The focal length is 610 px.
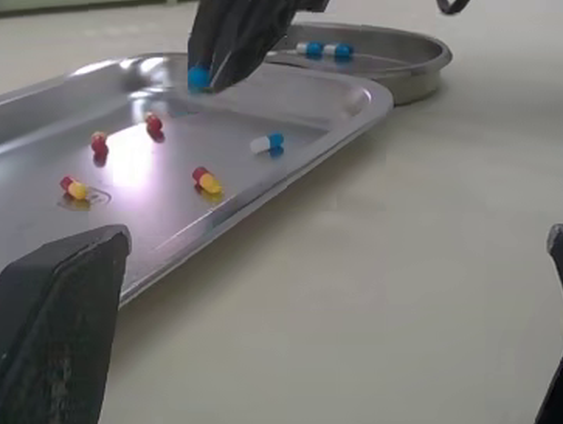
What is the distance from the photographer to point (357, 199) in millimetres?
267

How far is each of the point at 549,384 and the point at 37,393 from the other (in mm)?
146

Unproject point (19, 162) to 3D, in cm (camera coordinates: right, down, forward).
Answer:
(-13.7, -2.6, 32.2)

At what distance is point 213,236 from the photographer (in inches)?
8.11

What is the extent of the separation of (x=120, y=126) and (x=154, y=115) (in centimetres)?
2.5

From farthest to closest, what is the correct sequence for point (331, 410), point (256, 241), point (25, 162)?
1. point (25, 162)
2. point (256, 241)
3. point (331, 410)

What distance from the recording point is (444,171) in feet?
0.94

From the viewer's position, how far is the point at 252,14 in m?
0.24

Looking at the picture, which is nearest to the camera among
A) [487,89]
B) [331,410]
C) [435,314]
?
[331,410]

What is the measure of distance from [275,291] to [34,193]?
0.14 metres

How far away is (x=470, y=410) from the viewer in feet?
0.53

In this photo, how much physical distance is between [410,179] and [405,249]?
0.194 feet

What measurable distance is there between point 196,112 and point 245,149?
70mm

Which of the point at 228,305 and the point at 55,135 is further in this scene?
the point at 55,135

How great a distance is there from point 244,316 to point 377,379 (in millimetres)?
50

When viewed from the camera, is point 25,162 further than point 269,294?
Yes

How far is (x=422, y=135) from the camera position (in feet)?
1.06

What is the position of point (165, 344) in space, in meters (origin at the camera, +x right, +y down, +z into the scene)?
(-0.035, 0.041, 0.191)

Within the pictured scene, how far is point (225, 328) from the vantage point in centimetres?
19.6

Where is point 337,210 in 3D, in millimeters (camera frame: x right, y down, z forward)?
(24, -1, 259)

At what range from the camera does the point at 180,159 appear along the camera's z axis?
1.033 ft

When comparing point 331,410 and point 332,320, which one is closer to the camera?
point 331,410

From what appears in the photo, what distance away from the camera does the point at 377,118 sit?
296mm
